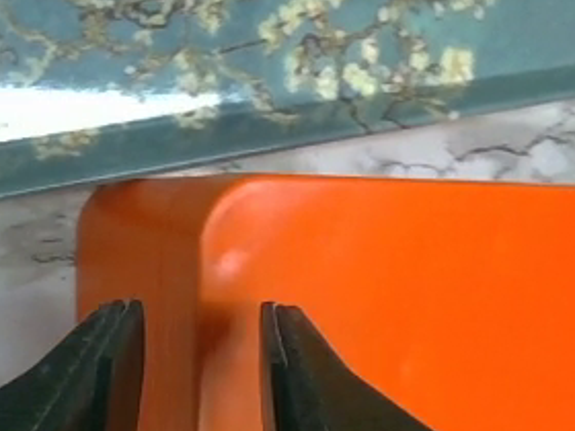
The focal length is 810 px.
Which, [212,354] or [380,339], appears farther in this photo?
[380,339]

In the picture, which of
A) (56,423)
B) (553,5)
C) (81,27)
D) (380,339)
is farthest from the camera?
(553,5)

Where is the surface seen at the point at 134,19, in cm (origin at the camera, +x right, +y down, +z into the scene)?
(-4.0, -5.1, 20.9)

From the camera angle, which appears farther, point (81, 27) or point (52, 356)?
point (81, 27)

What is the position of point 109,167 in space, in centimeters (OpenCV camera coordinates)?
(-4.4, -1.2, 19.8)

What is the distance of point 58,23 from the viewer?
0.647ft

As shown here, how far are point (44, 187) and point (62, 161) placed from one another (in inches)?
0.53

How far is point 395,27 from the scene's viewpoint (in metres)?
0.26

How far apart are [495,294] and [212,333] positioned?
0.08m

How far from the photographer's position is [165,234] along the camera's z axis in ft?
0.54

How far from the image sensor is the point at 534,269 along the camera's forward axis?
0.20m

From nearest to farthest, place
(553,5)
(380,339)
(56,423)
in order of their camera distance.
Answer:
(56,423), (380,339), (553,5)

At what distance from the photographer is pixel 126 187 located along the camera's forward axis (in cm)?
19.2

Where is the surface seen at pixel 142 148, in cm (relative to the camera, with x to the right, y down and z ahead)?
(-3.8, -1.7, 20.7)

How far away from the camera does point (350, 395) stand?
98 millimetres

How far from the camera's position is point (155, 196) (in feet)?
0.58

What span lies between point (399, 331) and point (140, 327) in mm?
66

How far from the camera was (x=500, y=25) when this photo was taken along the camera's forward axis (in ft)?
0.95

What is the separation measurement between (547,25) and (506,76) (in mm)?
31

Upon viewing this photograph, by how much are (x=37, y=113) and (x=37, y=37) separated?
0.02 metres

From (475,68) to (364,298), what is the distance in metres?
0.14

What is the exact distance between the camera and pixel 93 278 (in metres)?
0.20

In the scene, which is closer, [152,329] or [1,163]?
[152,329]
